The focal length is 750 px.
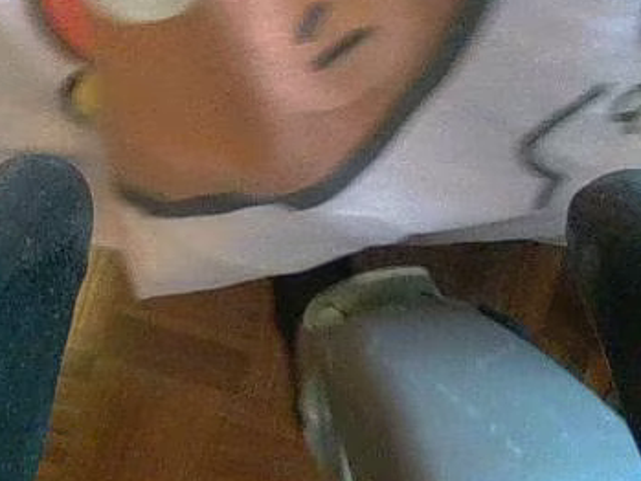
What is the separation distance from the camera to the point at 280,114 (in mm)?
207

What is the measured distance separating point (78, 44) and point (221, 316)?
1.625ft

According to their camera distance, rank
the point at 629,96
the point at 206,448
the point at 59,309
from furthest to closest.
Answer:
the point at 206,448
the point at 629,96
the point at 59,309

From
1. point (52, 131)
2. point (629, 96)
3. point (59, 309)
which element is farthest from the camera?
point (52, 131)

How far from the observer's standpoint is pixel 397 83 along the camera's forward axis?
7.87 inches

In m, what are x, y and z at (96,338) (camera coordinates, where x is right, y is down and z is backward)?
(-0.214, 0.092, -0.698)

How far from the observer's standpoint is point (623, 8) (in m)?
0.194

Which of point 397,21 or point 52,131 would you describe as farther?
point 52,131

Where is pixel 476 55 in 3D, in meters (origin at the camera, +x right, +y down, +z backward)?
(0.041, -0.049, -0.193)

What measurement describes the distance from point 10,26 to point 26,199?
6.38 inches

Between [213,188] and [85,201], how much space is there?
5.42 inches

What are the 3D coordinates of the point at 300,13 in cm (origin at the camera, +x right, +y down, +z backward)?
(-0.6, -5.9, -18.7)

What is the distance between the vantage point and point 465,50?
19.1 centimetres

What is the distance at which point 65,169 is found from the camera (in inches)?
3.64

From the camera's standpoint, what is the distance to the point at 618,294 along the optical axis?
0.306 feet

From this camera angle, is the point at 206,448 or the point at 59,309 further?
the point at 206,448

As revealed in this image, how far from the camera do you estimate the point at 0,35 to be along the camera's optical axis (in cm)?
22.0

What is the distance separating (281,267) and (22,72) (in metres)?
0.108

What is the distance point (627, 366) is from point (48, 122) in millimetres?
210

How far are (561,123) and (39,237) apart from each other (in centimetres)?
17.4

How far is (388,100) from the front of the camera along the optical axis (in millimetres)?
204

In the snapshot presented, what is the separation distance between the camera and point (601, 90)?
0.690 ft

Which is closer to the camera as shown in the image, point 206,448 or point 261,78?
point 261,78
